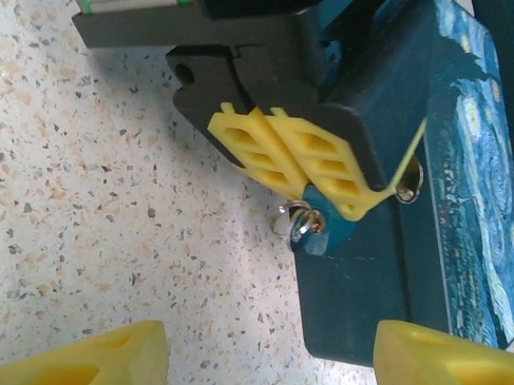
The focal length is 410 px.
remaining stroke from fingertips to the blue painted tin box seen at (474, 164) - 0.110m
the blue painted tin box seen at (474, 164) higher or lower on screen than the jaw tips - Higher
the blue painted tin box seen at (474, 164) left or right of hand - Right
